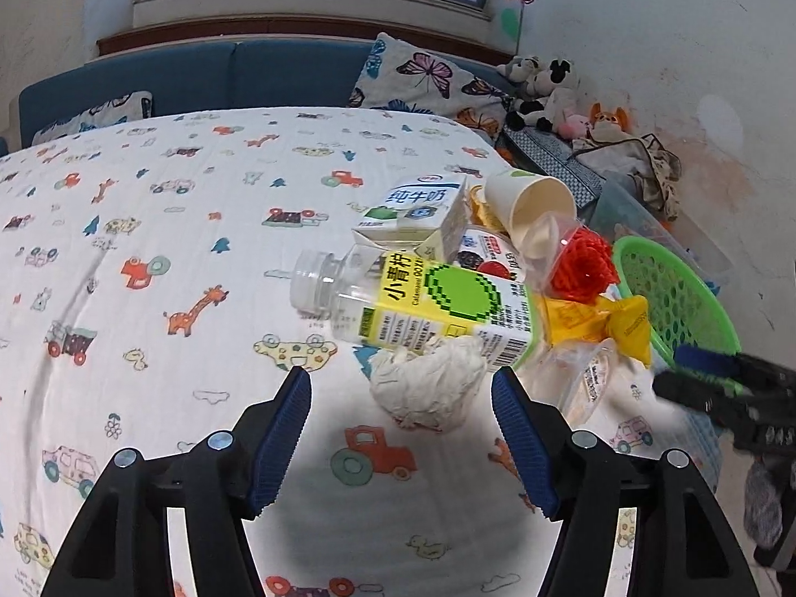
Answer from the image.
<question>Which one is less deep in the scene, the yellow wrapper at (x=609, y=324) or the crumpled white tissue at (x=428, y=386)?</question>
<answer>crumpled white tissue</answer>
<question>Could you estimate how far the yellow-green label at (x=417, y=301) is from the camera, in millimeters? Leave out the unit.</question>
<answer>196</answer>
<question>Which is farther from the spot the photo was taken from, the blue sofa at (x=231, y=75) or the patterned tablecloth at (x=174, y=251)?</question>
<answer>blue sofa</answer>
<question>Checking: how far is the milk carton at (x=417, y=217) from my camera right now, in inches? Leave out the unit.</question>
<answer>9.2</answer>
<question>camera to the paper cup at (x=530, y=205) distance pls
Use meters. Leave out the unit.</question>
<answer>0.266</answer>
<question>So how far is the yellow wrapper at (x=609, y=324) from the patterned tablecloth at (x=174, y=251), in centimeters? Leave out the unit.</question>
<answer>33.2</answer>
